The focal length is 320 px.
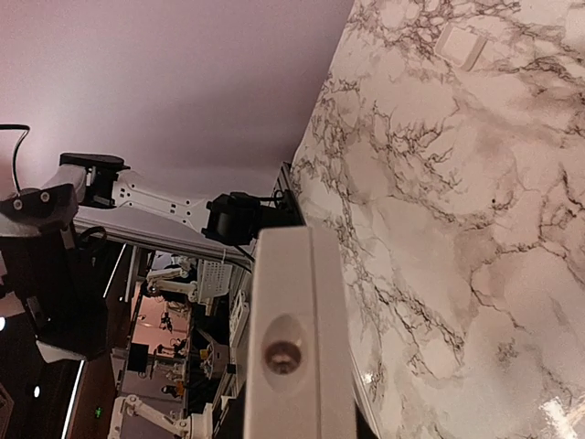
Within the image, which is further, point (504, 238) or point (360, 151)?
point (360, 151)

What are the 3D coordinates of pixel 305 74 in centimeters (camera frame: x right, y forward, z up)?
(4.3, 61.8, 30.0)

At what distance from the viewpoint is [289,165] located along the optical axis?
0.719m

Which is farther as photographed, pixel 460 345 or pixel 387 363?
pixel 387 363

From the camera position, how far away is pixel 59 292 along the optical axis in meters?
0.198

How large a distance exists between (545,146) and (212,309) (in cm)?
143.0

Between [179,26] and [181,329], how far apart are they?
3.672 m

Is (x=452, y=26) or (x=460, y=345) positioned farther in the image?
(x=452, y=26)

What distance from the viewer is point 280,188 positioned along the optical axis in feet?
2.362

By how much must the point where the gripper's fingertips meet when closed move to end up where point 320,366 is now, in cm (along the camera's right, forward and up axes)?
(0.3, -5.2, 3.0)

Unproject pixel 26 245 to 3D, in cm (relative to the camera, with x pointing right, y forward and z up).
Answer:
(-18.4, 17.1, -2.0)

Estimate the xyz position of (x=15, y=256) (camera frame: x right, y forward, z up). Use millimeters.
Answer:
(-190, 164, -28)

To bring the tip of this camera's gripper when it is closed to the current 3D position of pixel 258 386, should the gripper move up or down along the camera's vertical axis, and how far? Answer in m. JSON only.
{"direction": "up", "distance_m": 0.028}

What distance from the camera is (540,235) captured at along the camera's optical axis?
0.143m

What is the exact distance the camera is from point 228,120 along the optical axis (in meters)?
0.659

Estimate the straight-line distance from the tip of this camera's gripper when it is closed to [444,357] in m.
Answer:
0.158

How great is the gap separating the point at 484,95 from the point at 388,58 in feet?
0.626

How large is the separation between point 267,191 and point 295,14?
16.48 inches

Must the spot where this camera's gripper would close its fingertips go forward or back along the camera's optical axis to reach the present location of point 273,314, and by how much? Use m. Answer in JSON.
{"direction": "back", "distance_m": 0.047}

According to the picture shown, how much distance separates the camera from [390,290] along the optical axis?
0.274 meters

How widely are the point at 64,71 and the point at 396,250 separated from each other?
74.0 cm

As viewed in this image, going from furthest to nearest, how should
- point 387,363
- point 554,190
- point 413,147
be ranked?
point 413,147 → point 387,363 → point 554,190

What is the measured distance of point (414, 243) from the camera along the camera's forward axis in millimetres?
258

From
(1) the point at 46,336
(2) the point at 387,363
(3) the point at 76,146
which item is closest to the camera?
(1) the point at 46,336

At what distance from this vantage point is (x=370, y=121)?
0.376m

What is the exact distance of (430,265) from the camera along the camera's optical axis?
0.764ft

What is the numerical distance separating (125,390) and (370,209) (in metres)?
3.733
